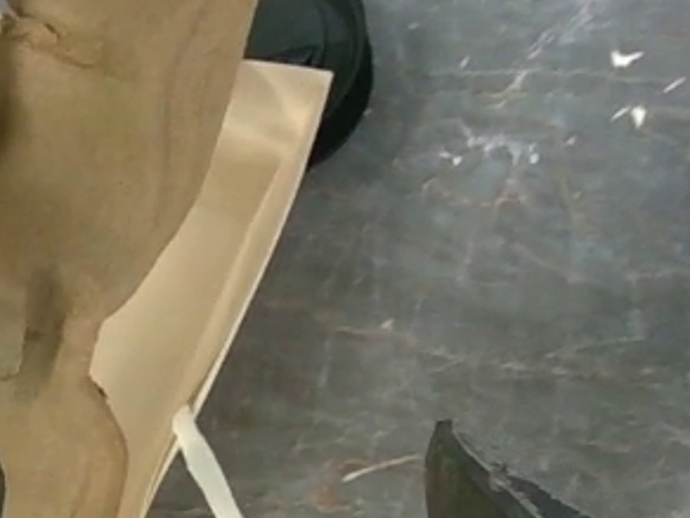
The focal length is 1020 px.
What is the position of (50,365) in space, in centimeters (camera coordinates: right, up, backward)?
(-5.5, -2.0, -18.5)

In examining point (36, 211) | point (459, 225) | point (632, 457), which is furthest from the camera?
point (459, 225)

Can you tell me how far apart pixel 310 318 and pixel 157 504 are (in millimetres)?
108

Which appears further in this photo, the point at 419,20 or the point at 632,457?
the point at 419,20

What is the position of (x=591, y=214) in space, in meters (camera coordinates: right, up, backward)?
(0.096, 0.017, -0.421)

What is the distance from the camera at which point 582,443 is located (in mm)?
400

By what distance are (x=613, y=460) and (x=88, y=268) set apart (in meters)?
0.265

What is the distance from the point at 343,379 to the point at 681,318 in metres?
0.134

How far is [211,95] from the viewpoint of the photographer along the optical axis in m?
0.188

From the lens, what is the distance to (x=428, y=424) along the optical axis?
418mm

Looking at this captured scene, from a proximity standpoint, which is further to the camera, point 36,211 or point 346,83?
point 346,83

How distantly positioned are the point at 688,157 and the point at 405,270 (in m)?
0.117

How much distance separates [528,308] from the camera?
0.419 meters

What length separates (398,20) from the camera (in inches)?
18.39

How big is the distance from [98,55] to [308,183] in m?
0.286

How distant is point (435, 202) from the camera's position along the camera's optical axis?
17.34 inches

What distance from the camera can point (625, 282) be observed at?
0.410m

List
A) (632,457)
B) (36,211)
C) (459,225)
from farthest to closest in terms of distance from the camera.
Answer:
1. (459,225)
2. (632,457)
3. (36,211)

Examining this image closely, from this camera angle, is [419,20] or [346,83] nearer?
[346,83]

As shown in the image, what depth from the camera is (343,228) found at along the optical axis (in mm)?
450

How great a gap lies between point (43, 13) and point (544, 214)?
11.25 inches

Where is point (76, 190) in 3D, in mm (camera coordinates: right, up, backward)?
(-49, 13, -184)

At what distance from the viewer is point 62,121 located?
0.591 ft
